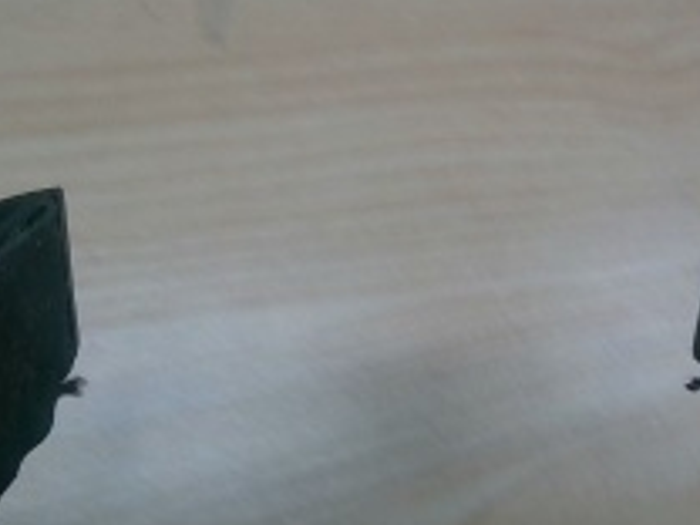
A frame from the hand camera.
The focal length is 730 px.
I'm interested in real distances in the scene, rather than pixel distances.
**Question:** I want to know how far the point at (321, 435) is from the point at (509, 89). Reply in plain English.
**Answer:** As the crow flies, the point at (321, 435) to the point at (509, 89) is 11.1 cm.

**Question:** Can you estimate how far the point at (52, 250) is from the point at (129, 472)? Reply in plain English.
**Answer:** In the real scene, the point at (129, 472) and the point at (52, 250) are separated by 5.5 cm, point to point.

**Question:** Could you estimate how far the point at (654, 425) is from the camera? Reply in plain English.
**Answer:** The point at (654, 425) has a depth from the camera of 14.2 cm.

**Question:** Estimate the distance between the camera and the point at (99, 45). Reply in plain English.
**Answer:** From where the picture was taken, the point at (99, 45) is about 19.3 cm away.

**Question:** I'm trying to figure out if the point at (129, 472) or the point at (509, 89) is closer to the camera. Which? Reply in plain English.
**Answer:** Between the point at (129, 472) and the point at (509, 89), the one more in the foreground is the point at (129, 472).

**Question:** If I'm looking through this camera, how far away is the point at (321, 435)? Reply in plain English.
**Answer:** The point at (321, 435) is at a depth of 13.5 cm.

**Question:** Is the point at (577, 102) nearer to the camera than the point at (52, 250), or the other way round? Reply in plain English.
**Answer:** The point at (52, 250) and the point at (577, 102) differ in depth, and the closer of them is the point at (52, 250).

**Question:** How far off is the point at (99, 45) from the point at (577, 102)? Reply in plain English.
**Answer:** The 3D distance between the point at (577, 102) and the point at (99, 45) comes to 13.1 cm.

